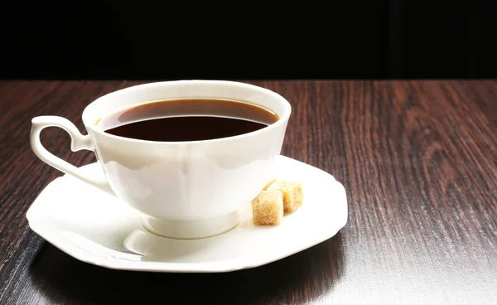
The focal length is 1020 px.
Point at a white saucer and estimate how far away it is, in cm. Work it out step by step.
Location: (146, 250)
Edge pixels: (34, 230), (345, 223)
Apparent size = √((345 − 34)² + (230 − 223)²) = 311 px
Real size ≈ 14.2 cm
Depth = focal length × real size ÷ apparent size = 1020 × 14.2 ÷ 311 = 46.6 cm
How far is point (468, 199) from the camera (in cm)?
53.0
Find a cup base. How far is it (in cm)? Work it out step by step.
Location: (190, 226)
Edge pixels: (145, 228), (237, 223)
Apparent size = √((237 − 145)² + (228 − 223)²) = 92 px
Real size ≈ 4.2 cm
Depth = focal length × real size ÷ apparent size = 1020 × 4.2 ÷ 92 = 46.6 cm
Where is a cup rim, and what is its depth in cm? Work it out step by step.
Location: (208, 141)
Edge pixels: (82, 118), (291, 109)
Apparent size = √((291 − 82)² + (118 − 109)²) = 209 px
Real size ≈ 9.6 cm
Depth = focal length × real size ÷ apparent size = 1020 × 9.6 ÷ 209 = 46.9 cm
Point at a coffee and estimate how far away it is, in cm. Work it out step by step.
Location: (187, 120)
Edge pixels: (96, 123), (277, 115)
Apparent size = √((277 − 96)² + (123 − 115)²) = 181 px
Real size ≈ 8.8 cm
Depth = focal length × real size ÷ apparent size = 1020 × 8.8 ÷ 181 = 49.6 cm
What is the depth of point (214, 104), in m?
0.514
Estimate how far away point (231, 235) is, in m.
0.466
